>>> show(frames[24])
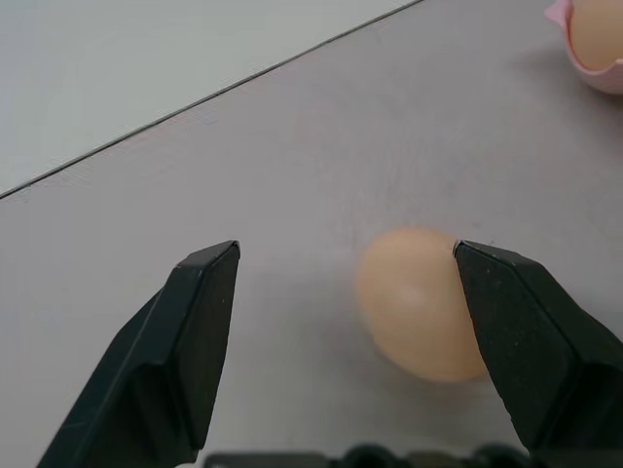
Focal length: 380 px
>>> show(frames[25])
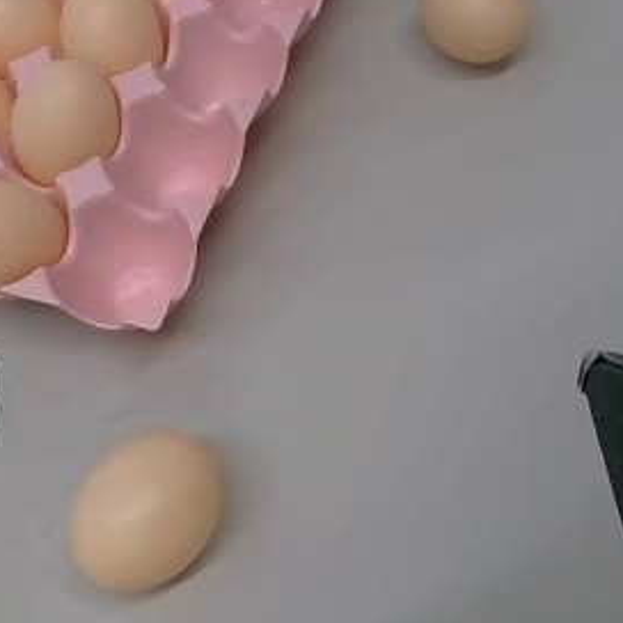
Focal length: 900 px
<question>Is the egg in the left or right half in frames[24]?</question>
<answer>right</answer>
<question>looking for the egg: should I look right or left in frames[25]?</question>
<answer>left</answer>
